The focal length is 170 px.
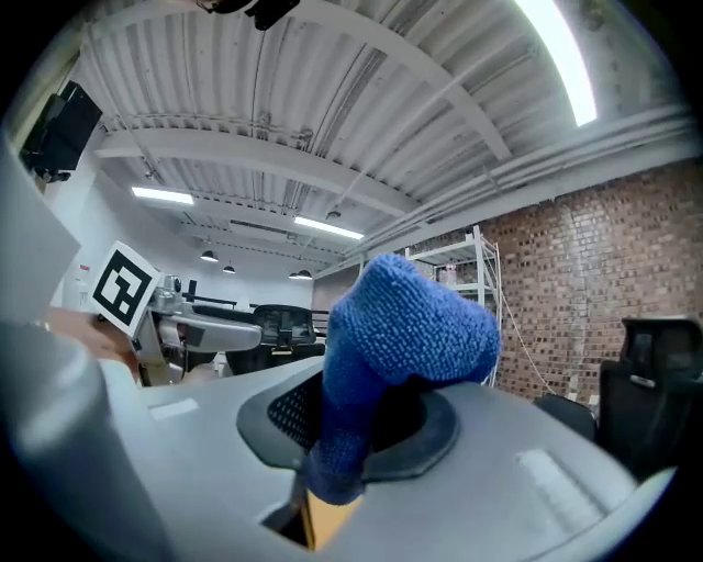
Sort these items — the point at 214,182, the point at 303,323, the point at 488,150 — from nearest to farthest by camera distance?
the point at 303,323
the point at 488,150
the point at 214,182

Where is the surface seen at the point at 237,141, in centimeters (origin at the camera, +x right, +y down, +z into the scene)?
(-129.8, -152.7, 132.2)

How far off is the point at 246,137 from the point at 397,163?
1.835 m

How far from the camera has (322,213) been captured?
10.545 ft

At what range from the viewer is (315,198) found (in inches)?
105.95

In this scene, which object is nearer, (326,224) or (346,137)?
(346,137)

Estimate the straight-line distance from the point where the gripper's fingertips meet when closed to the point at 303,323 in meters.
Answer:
0.761

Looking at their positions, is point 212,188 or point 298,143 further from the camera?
point 212,188

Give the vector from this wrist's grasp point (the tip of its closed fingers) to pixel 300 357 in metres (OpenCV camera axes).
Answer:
(-0.266, 0.368, 0.682)

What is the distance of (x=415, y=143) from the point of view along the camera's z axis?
147.2 cm

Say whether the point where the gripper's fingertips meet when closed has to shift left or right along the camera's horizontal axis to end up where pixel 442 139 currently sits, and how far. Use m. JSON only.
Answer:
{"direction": "right", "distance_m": 0.958}

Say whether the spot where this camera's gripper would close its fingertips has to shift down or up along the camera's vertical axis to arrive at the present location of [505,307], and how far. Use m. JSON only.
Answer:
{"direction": "down", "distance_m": 0.298}

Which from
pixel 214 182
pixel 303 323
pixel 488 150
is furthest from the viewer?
pixel 214 182

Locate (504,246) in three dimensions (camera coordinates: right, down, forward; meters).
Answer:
(1.775, -0.351, 1.524)

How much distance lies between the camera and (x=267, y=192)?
2.558m

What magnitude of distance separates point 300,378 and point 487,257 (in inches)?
86.29

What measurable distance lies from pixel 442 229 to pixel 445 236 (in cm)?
11.4

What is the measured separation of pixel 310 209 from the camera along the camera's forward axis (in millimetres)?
3071

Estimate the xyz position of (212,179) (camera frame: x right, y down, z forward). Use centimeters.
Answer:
(-240.3, -165.9, 207.8)

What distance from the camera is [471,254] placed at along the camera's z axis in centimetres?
164.5

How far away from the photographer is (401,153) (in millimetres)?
1647

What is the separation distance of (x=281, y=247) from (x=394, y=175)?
3411 mm

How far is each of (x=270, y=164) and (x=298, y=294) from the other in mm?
3578

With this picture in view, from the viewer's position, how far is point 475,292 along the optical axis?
173.6cm

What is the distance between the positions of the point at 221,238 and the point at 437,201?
509.3 cm

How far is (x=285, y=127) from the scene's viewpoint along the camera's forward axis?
1.361 metres

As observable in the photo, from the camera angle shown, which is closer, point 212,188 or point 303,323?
point 303,323
